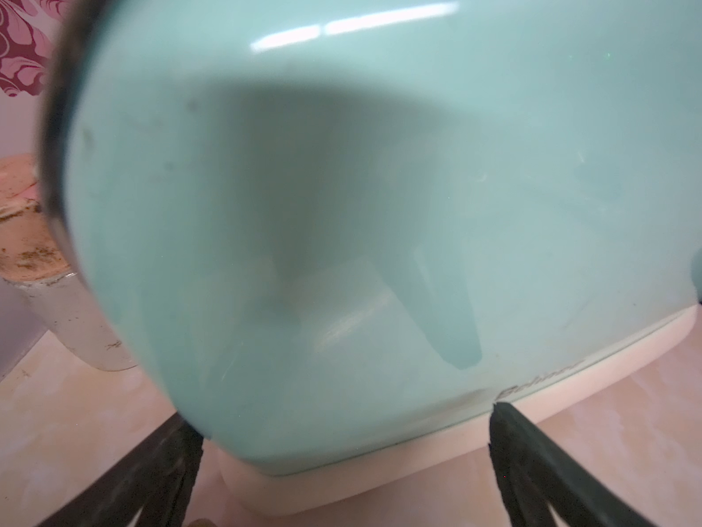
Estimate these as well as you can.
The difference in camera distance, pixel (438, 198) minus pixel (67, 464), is -96 mm.
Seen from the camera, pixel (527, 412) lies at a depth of 143 mm.
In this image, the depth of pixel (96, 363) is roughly 174 mm.
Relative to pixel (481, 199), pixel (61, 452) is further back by 97 mm.
